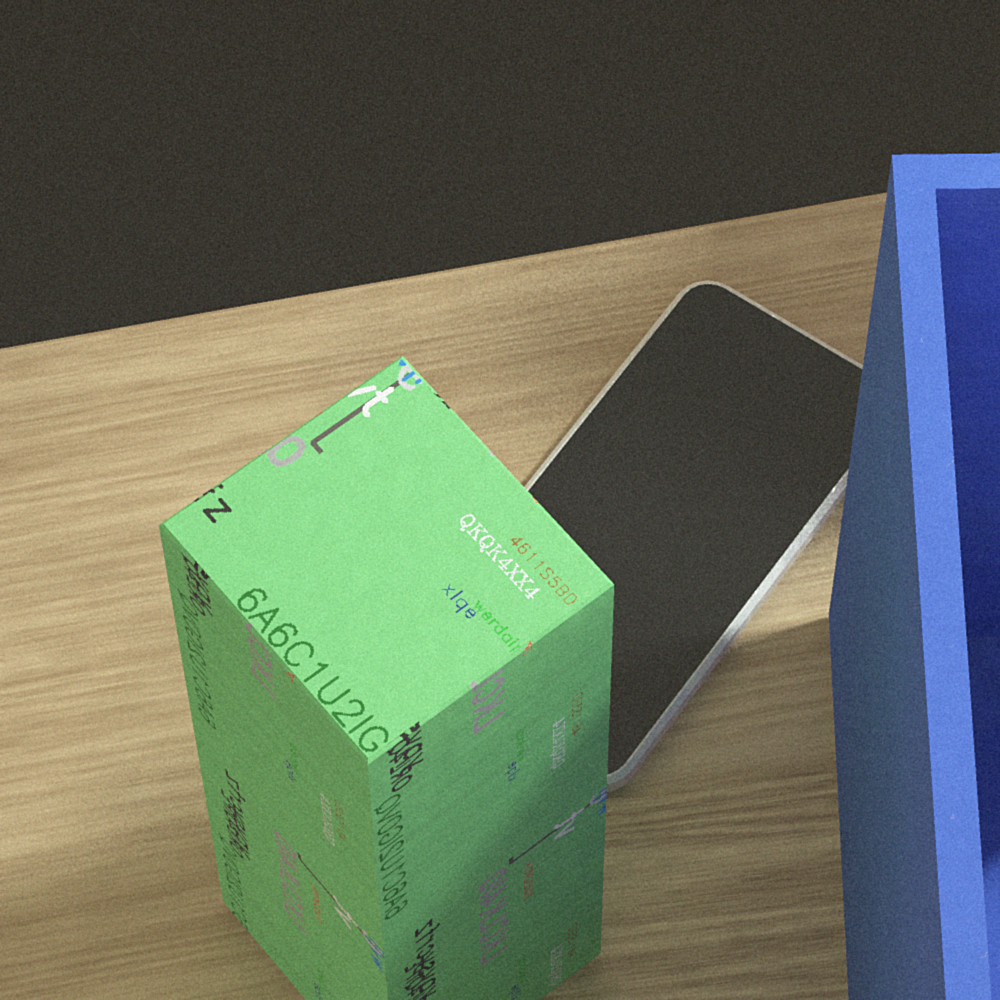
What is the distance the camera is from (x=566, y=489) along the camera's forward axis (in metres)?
1.09

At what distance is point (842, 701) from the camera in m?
1.04

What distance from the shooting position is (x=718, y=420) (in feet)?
3.62

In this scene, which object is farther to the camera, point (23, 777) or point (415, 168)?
point (415, 168)

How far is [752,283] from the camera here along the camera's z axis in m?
1.13

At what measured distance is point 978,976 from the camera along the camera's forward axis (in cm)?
80.0

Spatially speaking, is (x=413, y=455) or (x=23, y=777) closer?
(x=413, y=455)

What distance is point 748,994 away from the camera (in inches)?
40.69

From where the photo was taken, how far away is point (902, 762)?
2.894 feet

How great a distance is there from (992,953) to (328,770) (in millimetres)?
236

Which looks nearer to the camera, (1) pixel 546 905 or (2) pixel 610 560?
(1) pixel 546 905

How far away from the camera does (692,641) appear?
42.24 inches

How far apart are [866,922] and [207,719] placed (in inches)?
6.53

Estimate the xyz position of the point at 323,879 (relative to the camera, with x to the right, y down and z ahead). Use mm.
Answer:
(-40, 86, 936)

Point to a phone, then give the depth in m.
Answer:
[698,492], 1.094 m

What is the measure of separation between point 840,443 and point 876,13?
1220mm

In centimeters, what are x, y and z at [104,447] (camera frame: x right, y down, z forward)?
(-10.6, -1.4, 111.1)

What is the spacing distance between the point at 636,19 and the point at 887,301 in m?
1.40
